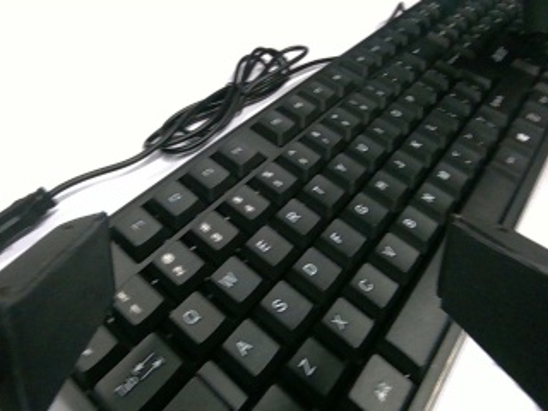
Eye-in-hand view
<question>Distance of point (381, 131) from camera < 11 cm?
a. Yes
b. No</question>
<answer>b</answer>
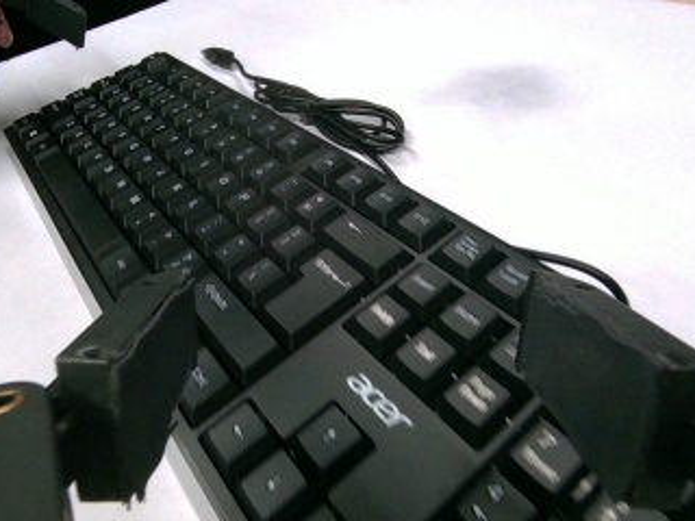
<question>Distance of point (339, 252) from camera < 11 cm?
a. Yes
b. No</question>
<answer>b</answer>
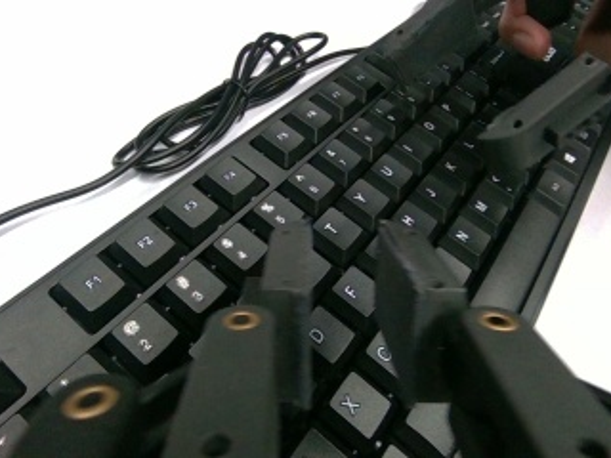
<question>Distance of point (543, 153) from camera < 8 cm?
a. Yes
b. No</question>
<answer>b</answer>
